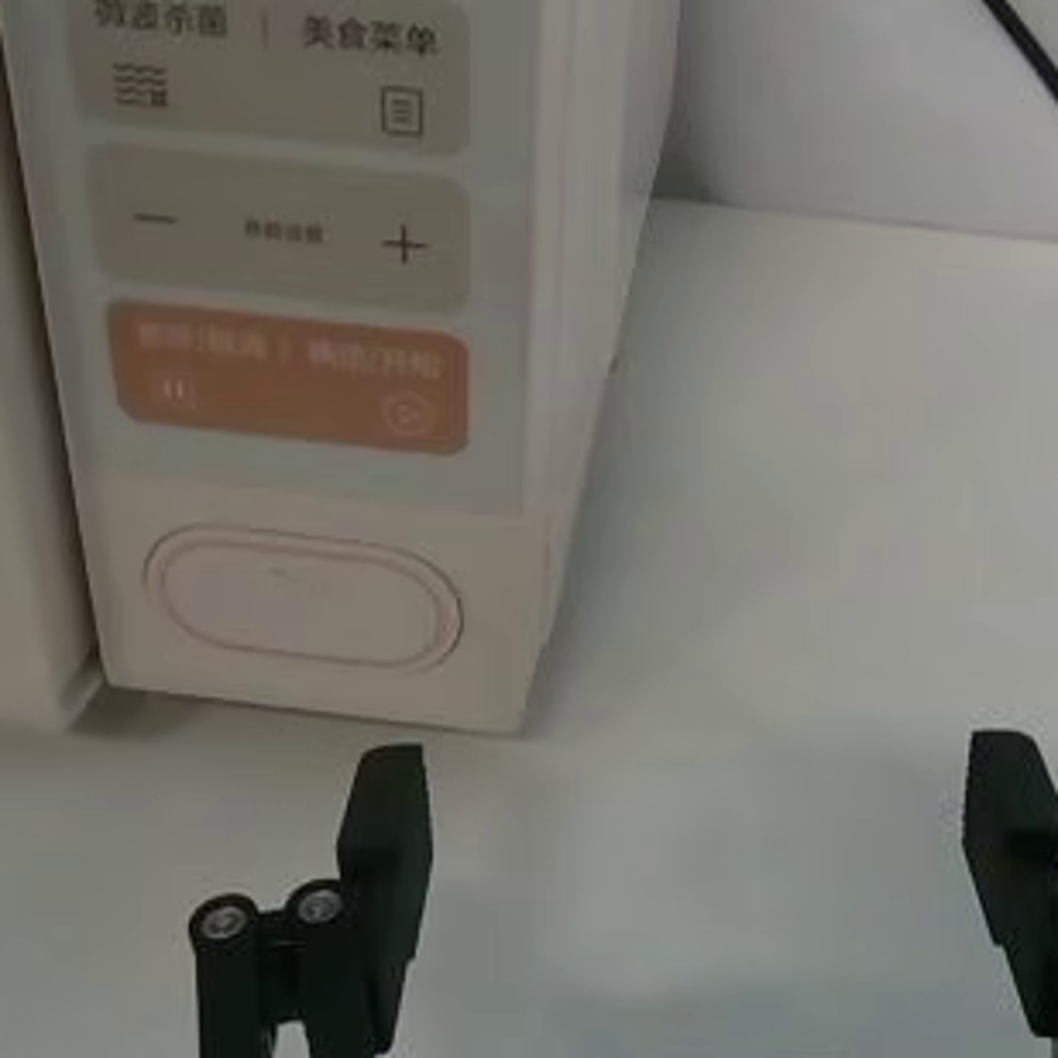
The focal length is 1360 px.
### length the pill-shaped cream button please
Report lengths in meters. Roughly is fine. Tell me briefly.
Probably 0.06 metres.

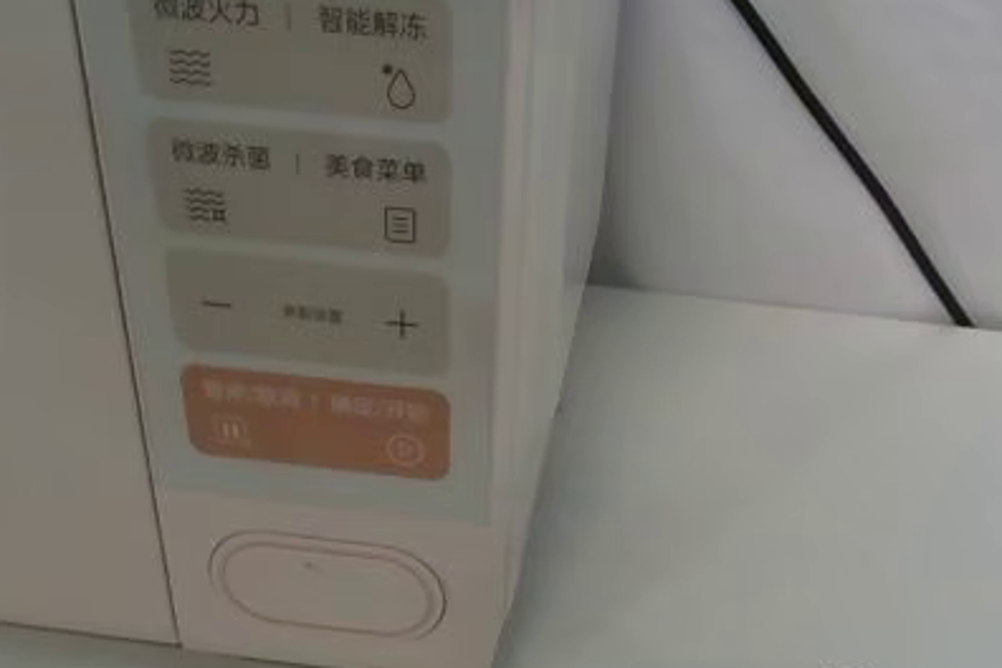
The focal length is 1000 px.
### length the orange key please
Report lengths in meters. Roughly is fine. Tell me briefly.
Probably 0.06 metres.

